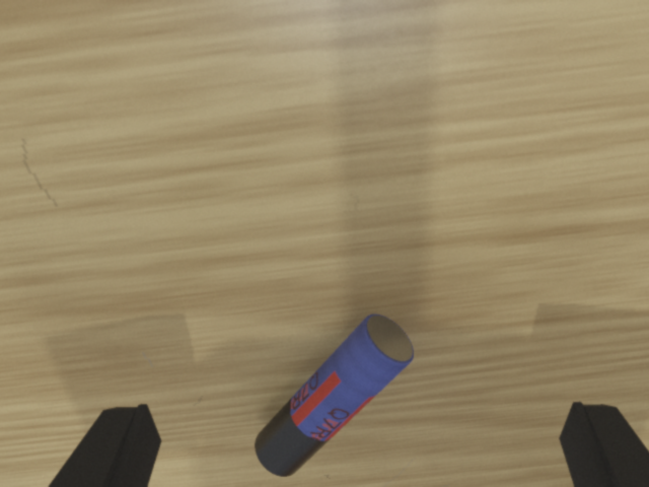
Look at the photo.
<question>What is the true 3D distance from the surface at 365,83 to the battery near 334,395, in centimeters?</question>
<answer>7.0 cm.</answer>
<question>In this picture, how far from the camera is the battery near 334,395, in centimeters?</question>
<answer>12.9 cm.</answer>
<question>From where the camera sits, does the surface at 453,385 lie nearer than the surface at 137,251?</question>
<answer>Nope.</answer>
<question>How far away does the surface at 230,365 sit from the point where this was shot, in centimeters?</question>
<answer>14.2 cm.</answer>
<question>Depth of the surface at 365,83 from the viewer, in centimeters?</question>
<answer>10.0 cm.</answer>
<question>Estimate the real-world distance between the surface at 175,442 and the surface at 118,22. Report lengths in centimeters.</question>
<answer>11.3 cm.</answer>
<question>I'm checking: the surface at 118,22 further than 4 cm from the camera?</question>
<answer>Yep.</answer>
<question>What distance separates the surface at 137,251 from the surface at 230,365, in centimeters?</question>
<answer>3.9 cm.</answer>
